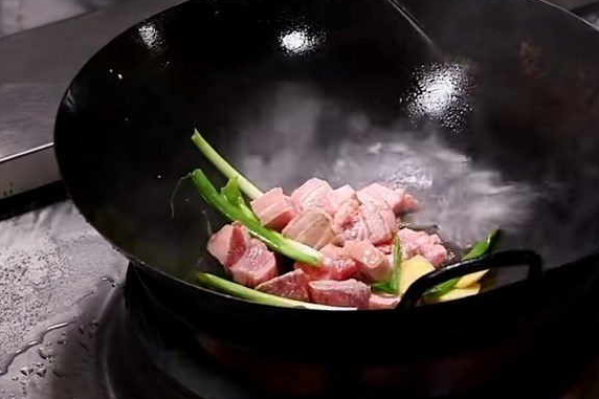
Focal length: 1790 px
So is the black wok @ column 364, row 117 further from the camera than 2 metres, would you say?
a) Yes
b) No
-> b) No
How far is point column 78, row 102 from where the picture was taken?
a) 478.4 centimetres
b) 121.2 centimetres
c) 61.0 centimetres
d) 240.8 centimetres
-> b) 121.2 centimetres
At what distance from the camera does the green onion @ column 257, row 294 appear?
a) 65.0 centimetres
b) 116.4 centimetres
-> b) 116.4 centimetres
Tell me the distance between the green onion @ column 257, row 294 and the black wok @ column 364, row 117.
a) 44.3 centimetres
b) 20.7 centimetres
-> b) 20.7 centimetres
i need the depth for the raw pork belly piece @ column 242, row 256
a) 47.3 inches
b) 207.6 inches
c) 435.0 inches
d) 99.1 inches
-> a) 47.3 inches
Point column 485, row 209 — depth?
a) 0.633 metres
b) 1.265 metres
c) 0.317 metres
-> b) 1.265 metres
